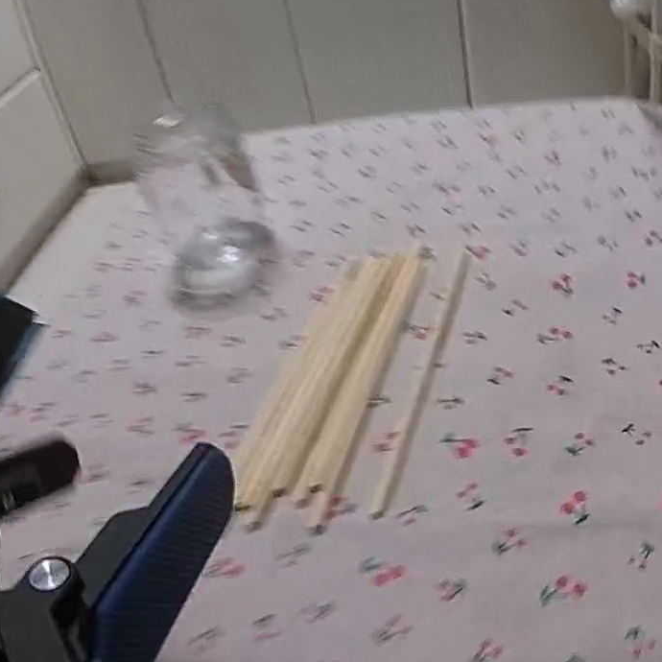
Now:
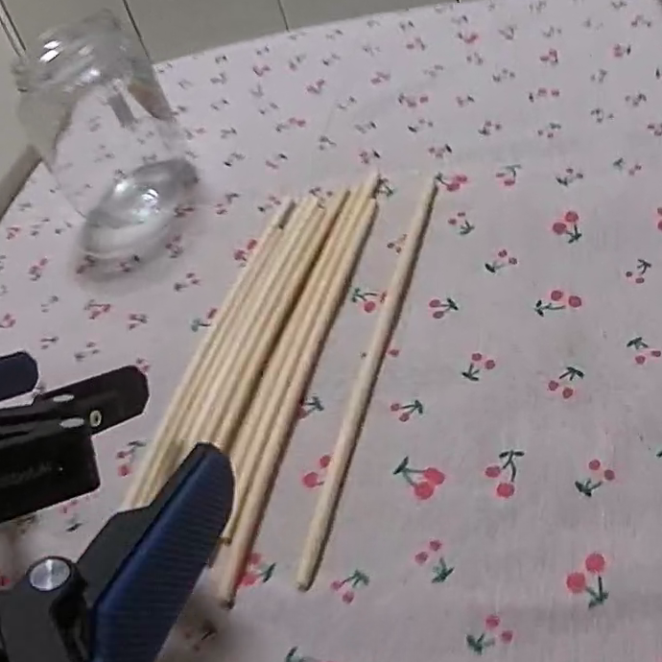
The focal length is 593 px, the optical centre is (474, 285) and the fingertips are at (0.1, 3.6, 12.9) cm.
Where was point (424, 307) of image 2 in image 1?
[460, 336]
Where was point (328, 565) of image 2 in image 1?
[395, 502]
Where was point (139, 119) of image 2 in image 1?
[222, 185]
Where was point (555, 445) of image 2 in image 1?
[553, 424]
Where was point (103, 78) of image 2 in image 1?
[203, 150]
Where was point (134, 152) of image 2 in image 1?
[214, 212]
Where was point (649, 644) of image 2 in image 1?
[617, 548]
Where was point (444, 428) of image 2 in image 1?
[477, 413]
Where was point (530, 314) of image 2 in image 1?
[535, 342]
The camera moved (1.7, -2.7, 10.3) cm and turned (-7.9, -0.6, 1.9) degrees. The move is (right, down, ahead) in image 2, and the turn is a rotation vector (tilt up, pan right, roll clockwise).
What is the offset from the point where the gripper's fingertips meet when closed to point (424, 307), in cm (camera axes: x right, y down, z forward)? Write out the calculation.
Same point in image 1: (460, 336)
Lens distortion: small
Without the rotation = (460, 336) rotated by (7.9, 0.6, -1.9) degrees = (467, 254)
Disparity in y = 254 - 307 = -53 px
Pixels from centre = 254 - 285 = -31 px
Depth = (focal length · move down - pixels from centre · move ahead) / disparity = (593 · (-2.7) - (-31) · 10.3) / (-53) = (-1601.1 - (-319.3)) / (-53) = -1281.8 / (-53) = 24.2 cm
Right of the camera = (x - centre x) · depth / focal length = (424 - 474) · 24.2 / 593 = -2.0 cm
Down from the camera = (y - centre y) · depth / focal length = (307 - 285) · 24.2 / 593 = 0.9 cm
Offset = (right, down, depth) - fingertips = (-2.0, 0.9, 24.2) - (0.1, 3.6, 12.9) = (-2.1, -2.7, 11.3) cm
Is that point where the fingertips would close? no
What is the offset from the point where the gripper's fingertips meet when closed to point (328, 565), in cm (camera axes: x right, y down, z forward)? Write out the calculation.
Same point in image 1: (395, 502)
Lens distortion: too large to triangulate
Depth ≈ 17.7 cm
Right of the camera ≈ -4.8 cm
Down from the camera ≈ 9.3 cm
Offset = (right, down, depth) - fingertips = (-4.8, 9.3, 17.7) - (0.1, 3.6, 12.9) = (-4.9, 5.7, 4.8) cm
Is that point where the fingertips would close? no
